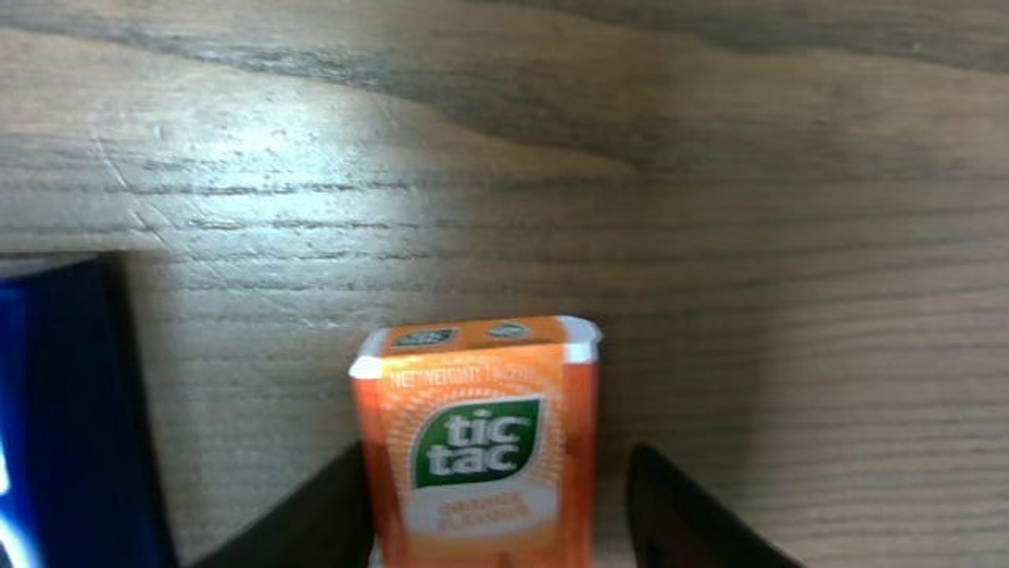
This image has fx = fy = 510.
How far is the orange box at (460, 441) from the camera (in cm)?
8.0
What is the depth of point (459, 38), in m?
0.078
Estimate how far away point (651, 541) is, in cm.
6.5
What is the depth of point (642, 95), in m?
0.084
